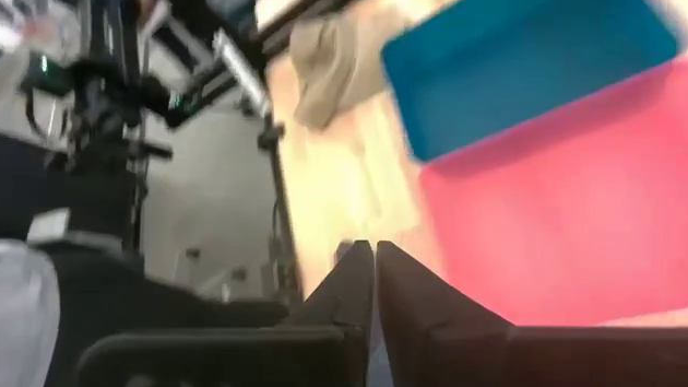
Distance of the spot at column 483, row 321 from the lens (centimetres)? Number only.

6.1

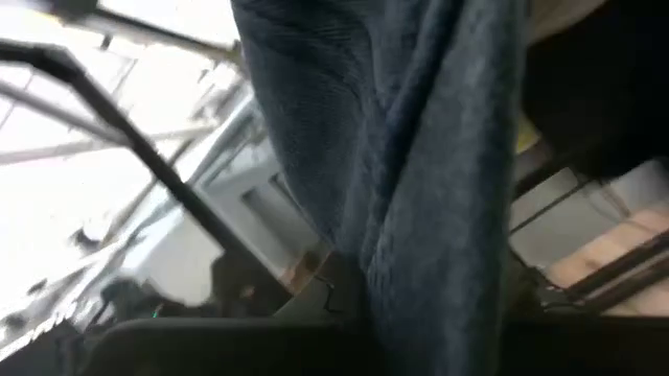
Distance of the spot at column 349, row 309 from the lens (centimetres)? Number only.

6.1

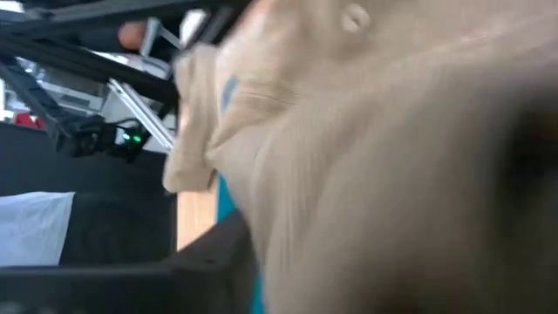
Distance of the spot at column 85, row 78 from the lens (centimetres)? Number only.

42.7

